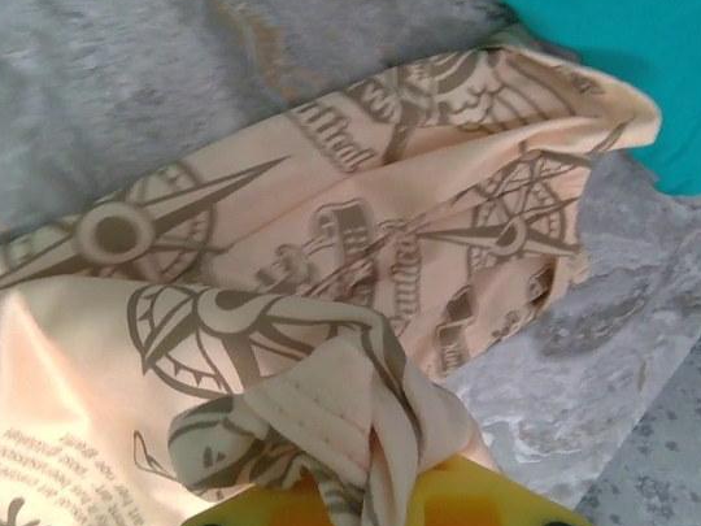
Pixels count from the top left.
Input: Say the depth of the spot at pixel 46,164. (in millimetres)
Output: 173 millimetres
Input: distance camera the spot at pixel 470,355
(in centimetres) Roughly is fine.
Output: 30 centimetres
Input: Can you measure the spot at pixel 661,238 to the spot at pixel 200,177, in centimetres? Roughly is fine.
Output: 32 centimetres
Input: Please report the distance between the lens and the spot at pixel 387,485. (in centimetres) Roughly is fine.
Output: 7 centimetres
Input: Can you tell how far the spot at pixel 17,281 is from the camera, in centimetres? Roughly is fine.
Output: 18 centimetres
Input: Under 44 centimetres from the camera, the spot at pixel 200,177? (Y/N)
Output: Y
